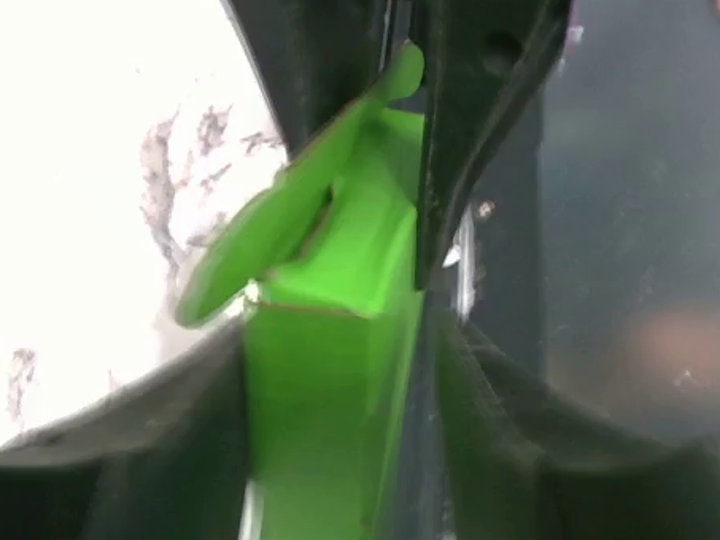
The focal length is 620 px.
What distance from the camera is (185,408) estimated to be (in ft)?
0.286

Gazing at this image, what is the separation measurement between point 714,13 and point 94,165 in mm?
625

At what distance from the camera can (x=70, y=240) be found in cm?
28.6

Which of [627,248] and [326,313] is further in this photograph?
[627,248]

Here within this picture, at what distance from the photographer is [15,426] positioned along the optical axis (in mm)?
255

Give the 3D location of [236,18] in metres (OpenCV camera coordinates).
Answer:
(-0.026, -0.052, 0.127)

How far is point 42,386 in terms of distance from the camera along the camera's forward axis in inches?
10.37

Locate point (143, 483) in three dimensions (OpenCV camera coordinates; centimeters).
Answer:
(-2.4, 2.4, 7.1)

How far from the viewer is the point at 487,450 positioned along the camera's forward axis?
0.077 metres

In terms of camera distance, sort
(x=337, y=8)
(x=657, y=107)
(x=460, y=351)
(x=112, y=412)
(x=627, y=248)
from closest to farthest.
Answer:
(x=112, y=412)
(x=460, y=351)
(x=337, y=8)
(x=627, y=248)
(x=657, y=107)

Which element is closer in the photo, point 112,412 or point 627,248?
point 112,412

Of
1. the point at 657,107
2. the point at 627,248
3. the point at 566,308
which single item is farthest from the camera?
the point at 657,107

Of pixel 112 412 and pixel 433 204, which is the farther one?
pixel 433 204

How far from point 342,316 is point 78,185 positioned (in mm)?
226

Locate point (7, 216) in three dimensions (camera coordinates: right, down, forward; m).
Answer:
(-0.156, -0.024, 0.277)

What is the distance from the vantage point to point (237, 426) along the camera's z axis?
4.51 inches

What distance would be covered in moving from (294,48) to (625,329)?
362mm

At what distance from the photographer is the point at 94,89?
1.023 feet

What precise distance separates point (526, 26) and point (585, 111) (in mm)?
404

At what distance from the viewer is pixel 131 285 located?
0.291 m

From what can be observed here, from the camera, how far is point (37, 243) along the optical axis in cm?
27.9

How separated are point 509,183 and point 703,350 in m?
0.194

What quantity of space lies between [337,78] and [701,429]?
1.309ft
